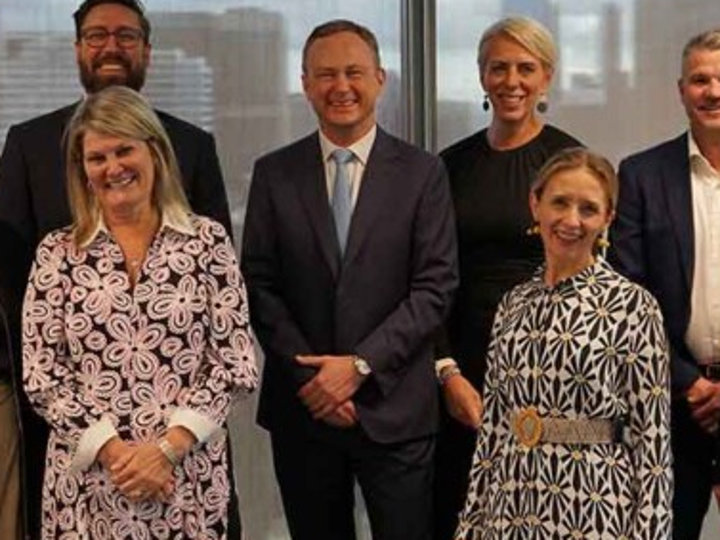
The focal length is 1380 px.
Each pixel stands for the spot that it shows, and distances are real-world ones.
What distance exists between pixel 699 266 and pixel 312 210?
35.6 inches

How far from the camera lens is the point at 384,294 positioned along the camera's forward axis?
315 cm

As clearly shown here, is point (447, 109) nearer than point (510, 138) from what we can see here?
No

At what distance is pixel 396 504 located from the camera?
316 centimetres

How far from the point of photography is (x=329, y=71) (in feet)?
10.5

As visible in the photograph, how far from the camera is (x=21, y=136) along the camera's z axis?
10.8ft

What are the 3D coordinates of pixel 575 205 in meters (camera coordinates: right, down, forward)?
(0.42, -0.13, 2.67)

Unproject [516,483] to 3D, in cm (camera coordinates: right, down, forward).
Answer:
(31, 42, 270)

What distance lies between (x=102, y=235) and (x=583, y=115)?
1.98 meters

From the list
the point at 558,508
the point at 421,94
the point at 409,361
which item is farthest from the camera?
the point at 421,94

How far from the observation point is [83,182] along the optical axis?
9.15 ft

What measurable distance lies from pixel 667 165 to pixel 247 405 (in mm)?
1631

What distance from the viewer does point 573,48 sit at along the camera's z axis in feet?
13.9

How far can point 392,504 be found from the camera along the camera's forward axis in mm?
3160

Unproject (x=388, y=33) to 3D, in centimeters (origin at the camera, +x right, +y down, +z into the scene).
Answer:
(9, -72, 423)

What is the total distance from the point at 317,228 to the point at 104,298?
67cm

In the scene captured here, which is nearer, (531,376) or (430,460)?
(531,376)

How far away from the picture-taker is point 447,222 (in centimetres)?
317

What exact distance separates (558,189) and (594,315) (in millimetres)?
255

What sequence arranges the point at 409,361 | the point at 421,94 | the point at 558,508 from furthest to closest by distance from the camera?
the point at 421,94, the point at 409,361, the point at 558,508

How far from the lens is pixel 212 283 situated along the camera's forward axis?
2738mm

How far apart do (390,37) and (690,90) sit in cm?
127

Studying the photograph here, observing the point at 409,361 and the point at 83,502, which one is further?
the point at 409,361
